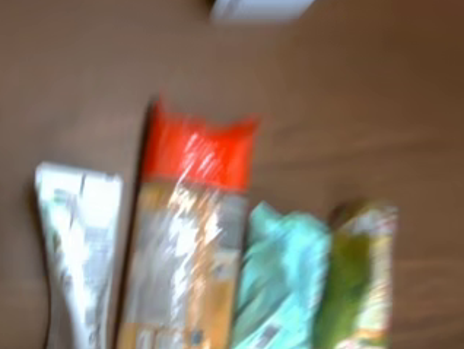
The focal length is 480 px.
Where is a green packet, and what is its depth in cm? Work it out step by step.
Pixel: (353, 316)
Edge pixels: (326, 284), (390, 290)
Apparent span = √((390 - 326)² + (290 - 284)²) = 64 px
True span ≈ 5.0 cm
Depth = focal length × true span / apparent span = 480 × 5.0 / 64 = 37.5 cm
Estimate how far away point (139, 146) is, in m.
0.36
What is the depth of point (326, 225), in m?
0.42
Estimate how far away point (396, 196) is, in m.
0.45
